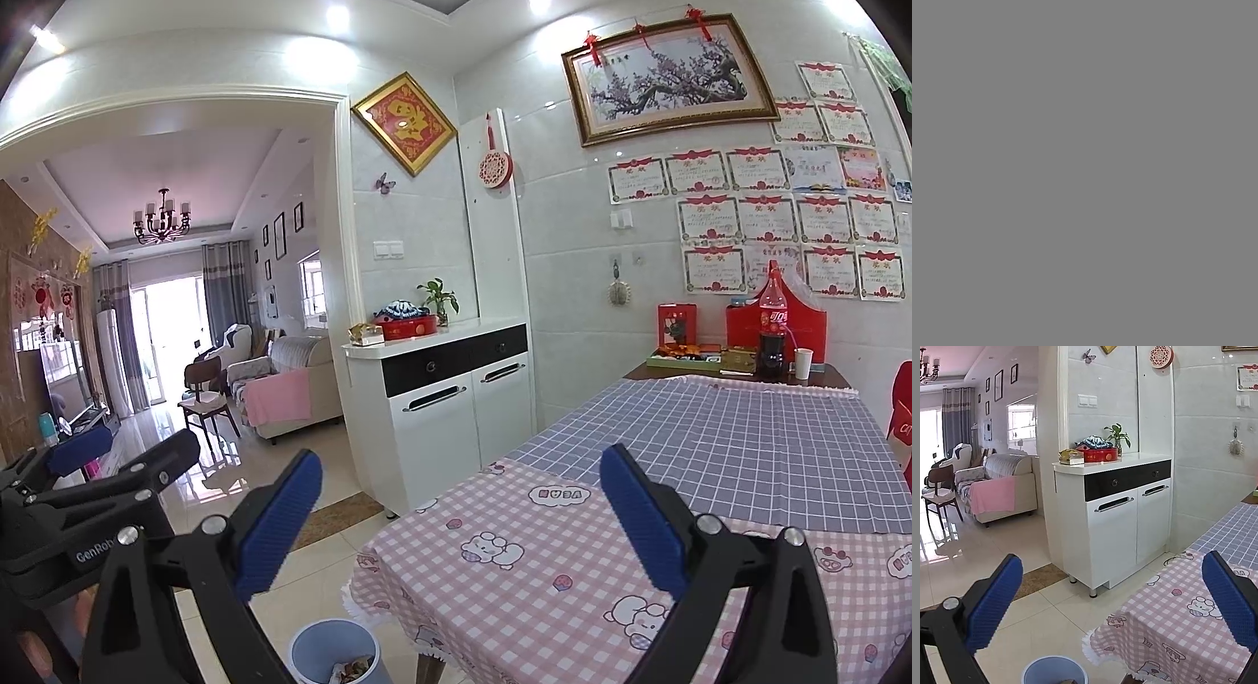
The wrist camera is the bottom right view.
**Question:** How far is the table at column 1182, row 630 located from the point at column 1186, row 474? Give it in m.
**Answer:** 1.55 meters

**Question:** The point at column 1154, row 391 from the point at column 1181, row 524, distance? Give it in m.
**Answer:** 1.14 meters

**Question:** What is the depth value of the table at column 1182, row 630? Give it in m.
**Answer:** 0.36 meters

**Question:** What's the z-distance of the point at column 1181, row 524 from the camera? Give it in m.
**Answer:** 1.84 meters

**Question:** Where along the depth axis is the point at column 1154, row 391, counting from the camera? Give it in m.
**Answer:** 1.64 meters

